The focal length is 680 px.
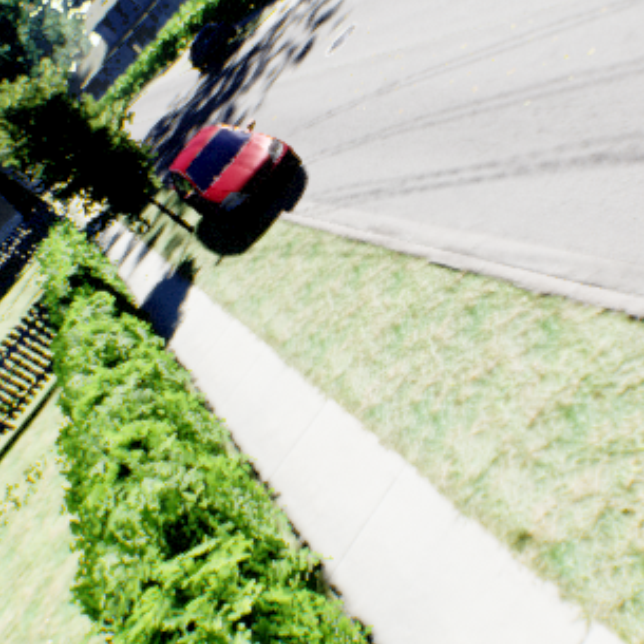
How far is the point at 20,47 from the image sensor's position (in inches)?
2378

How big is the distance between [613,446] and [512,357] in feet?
4.52

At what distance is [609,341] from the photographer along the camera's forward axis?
16.6ft

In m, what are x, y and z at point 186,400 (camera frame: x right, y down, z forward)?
(-1.83, 1.03, 9.61)

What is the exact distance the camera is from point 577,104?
293 inches

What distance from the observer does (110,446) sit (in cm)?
695

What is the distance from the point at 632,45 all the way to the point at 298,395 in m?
5.63

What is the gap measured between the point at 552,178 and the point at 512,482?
353 cm

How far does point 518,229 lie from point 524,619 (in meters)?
3.93

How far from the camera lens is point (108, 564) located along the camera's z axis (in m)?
5.03

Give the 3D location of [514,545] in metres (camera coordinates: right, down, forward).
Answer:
(1.34, 1.51, 4.73)

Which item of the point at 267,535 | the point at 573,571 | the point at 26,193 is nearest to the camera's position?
the point at 573,571

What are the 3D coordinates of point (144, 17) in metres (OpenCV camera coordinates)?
(-20.61, -35.86, 77.57)

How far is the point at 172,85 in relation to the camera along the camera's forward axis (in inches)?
1916

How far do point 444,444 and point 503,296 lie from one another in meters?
1.54

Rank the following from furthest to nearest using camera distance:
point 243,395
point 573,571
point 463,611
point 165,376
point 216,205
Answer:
point 216,205 → point 165,376 → point 243,395 → point 463,611 → point 573,571

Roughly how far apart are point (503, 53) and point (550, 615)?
812cm

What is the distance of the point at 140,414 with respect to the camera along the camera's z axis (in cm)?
746

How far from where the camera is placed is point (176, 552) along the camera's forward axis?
18.3 ft

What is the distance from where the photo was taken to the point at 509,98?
876 centimetres

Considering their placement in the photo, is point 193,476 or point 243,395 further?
point 243,395

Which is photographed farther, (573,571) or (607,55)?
(607,55)

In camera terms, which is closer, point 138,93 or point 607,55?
point 607,55
